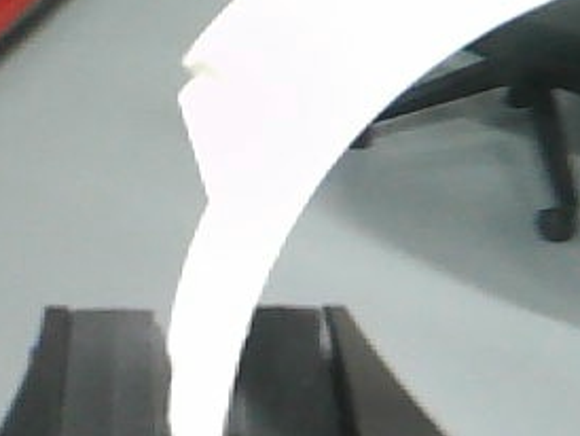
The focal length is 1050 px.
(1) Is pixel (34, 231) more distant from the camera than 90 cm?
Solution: Yes.
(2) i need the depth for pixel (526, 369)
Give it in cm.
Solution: 156.1 cm.
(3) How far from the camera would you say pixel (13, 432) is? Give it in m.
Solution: 0.092 m.
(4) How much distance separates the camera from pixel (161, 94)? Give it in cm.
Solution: 193.6 cm.
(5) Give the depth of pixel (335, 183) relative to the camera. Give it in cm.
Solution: 180.5 cm.
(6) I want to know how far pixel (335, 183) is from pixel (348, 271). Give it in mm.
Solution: 203 mm.
